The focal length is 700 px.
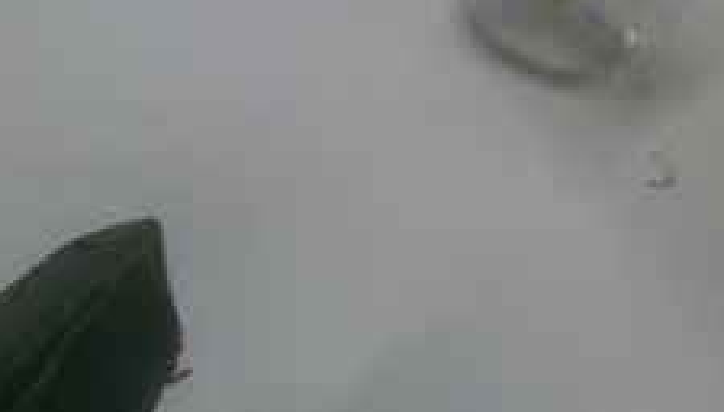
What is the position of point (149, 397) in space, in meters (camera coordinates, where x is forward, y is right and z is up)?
(0.085, -0.025, -0.023)

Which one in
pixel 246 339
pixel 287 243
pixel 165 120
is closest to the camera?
pixel 246 339

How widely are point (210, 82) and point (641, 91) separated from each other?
0.17m

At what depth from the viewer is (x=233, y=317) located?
0.17 meters

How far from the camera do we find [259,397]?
15.8 cm

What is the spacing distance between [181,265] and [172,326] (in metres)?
0.09

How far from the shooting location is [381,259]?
191 millimetres

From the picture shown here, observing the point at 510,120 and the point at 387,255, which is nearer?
the point at 387,255

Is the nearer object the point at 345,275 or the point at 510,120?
the point at 345,275

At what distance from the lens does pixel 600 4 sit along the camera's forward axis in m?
0.24

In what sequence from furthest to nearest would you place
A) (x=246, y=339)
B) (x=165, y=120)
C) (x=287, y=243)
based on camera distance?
1. (x=165, y=120)
2. (x=287, y=243)
3. (x=246, y=339)

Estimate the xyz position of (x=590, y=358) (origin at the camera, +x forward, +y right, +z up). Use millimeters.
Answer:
(180, 60, -40)

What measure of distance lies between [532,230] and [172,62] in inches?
5.05

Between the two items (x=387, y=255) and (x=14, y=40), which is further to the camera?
(x=14, y=40)

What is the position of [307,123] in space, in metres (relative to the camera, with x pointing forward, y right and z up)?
(0.224, -0.017, 0.026)

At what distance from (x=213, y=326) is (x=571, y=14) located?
16.4 centimetres

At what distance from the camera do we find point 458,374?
17.0 centimetres

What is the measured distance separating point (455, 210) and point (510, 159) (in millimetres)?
34

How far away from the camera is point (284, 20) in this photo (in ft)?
0.86

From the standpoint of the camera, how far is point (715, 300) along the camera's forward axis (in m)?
0.20

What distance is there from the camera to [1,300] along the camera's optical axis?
0.07 meters

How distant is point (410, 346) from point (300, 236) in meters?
0.04

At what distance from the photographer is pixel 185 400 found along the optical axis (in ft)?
0.51
